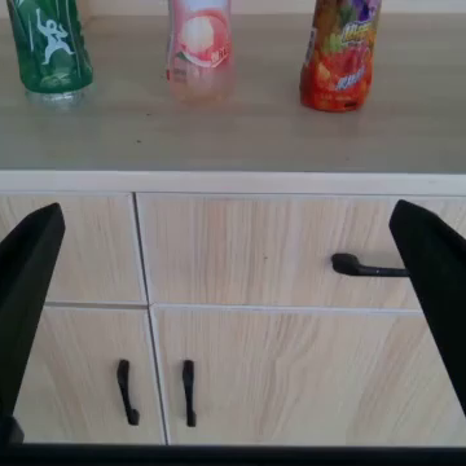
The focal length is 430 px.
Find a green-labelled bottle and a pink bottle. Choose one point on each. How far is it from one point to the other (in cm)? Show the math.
Green-labelled bottle: pixel (52, 56), depth: about 34.3 cm
Pink bottle: pixel (198, 53), depth: about 35.0 cm
Gap across the image: about 11.9 cm
Depth gap = 35.0 - 34.3 = 0.7 cm
Distance = sqrt(gap across the image^2 + depth gap^2) = sqrt(11.9^2 + 0.7^2) = 11.9 cm
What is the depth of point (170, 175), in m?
0.280
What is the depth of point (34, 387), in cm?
45.1
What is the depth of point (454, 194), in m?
0.277
